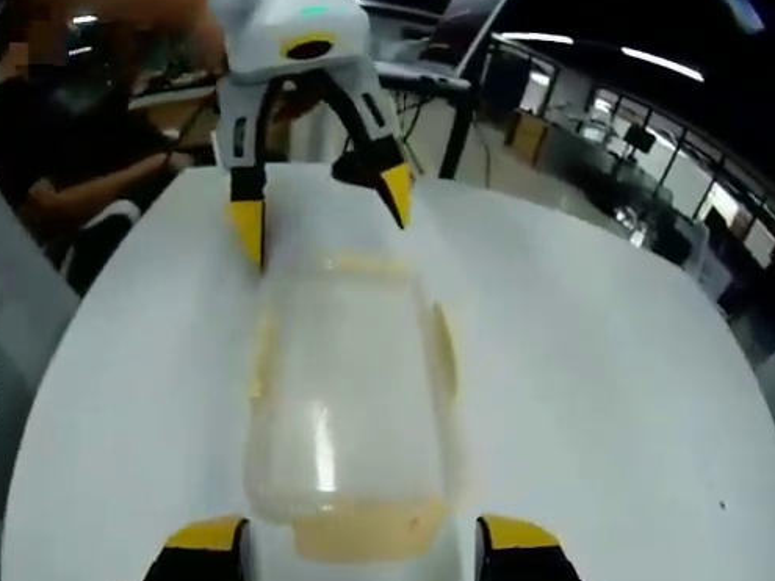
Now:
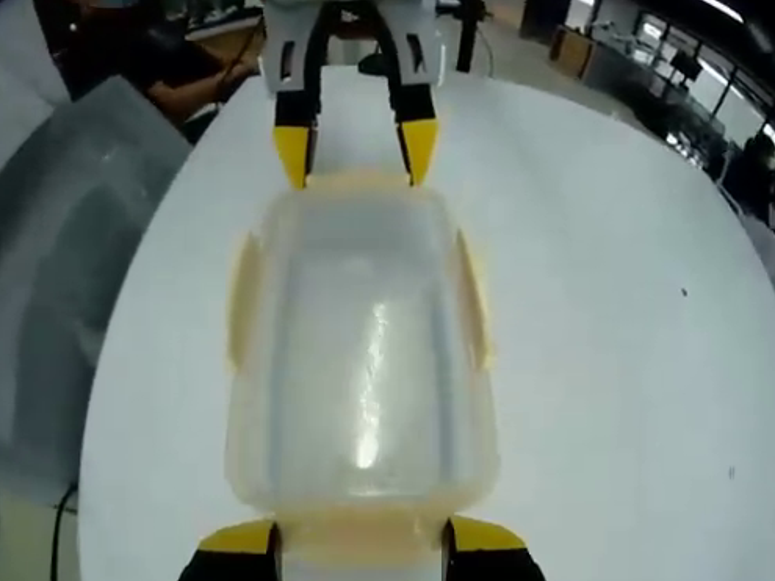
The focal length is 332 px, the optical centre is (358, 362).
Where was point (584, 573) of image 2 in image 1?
out of view
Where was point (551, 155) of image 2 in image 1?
[601, 341]
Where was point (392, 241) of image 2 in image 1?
out of view
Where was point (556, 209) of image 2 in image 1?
[624, 462]
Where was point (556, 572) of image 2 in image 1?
out of view
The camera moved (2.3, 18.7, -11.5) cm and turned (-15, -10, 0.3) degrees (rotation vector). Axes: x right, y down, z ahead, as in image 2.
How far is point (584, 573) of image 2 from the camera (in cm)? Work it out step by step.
Same point in image 1: out of view, so can't triangulate
Depth ≈ 15.3 cm
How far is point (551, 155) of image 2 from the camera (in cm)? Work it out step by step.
Same point in image 1: (601, 341)
Lens distortion: too large to triangulate
Depth ≈ 31.3 cm
